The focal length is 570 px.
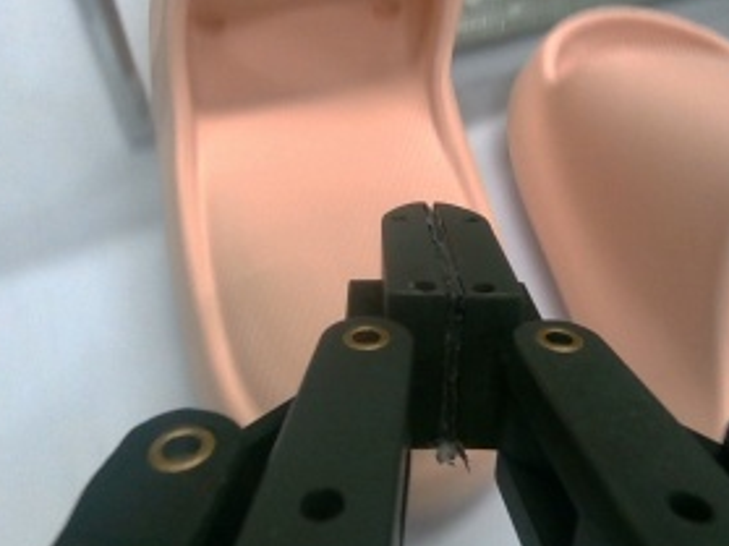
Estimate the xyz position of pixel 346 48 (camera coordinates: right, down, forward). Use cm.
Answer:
(-0.7, -8.5, 21.3)

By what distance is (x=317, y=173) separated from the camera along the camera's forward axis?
0.196m

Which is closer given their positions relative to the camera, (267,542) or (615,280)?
(267,542)

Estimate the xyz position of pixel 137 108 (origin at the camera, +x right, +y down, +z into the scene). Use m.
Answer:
(-0.079, -0.057, 0.200)

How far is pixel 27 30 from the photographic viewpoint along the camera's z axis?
0.799 feet

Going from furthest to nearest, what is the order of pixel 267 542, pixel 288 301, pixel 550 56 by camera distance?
pixel 550 56 > pixel 288 301 > pixel 267 542

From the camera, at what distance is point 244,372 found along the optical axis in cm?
15.4

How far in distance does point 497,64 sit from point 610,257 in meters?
0.134

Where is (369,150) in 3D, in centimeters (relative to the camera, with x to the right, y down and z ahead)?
(0.2, -4.4, 20.3)

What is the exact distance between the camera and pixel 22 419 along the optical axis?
15.3 cm

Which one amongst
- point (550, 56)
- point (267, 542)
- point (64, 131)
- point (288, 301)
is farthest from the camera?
point (64, 131)

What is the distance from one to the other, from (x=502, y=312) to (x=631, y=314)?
2.71 inches

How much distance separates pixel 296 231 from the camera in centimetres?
18.3

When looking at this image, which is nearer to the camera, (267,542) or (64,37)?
(267,542)

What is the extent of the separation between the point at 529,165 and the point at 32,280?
0.525 ft

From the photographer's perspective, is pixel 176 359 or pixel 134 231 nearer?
pixel 176 359

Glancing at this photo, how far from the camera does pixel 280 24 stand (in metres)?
0.210

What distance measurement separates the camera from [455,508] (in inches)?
5.65

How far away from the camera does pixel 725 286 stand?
113 mm

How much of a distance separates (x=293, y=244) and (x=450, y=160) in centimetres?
6.6

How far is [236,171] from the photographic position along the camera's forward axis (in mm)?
193

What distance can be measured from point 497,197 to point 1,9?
0.228 metres

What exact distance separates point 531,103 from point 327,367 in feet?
0.486
